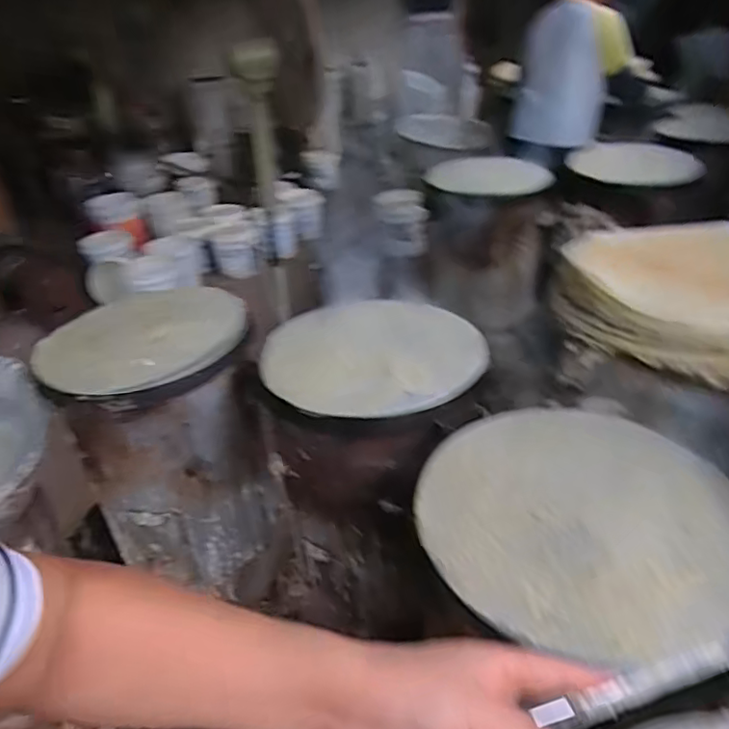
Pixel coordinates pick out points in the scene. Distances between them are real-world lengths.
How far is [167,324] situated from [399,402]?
51.2 centimetres

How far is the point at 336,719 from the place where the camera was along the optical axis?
0.299 metres

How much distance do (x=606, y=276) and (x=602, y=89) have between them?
66.95 inches

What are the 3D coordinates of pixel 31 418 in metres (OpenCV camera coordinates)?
(-0.686, 0.111, 1.208)

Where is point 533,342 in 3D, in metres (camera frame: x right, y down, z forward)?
(0.576, -0.075, 1.971)

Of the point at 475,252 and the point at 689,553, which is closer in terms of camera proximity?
the point at 689,553

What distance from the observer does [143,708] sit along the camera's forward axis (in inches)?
12.26

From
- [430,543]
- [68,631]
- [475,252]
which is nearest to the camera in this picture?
[68,631]

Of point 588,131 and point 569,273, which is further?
point 588,131

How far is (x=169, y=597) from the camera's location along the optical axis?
32.8 centimetres

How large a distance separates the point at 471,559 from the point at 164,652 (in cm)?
36.2

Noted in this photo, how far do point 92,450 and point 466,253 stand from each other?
49.32 inches

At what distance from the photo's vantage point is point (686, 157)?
163.1 centimetres

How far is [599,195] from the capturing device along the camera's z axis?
1663mm

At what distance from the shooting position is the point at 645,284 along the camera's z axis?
85.3 centimetres

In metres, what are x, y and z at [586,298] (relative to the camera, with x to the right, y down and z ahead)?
(0.338, -0.101, 0.881)

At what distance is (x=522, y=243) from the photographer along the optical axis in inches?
70.54

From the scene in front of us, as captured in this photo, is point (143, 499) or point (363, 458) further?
point (143, 499)

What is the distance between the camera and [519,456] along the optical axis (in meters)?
0.702

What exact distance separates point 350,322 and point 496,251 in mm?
927

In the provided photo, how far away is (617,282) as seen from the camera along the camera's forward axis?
86.1 centimetres

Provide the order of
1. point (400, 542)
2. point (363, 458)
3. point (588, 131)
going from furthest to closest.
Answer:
point (588, 131), point (400, 542), point (363, 458)

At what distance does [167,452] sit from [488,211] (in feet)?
3.986
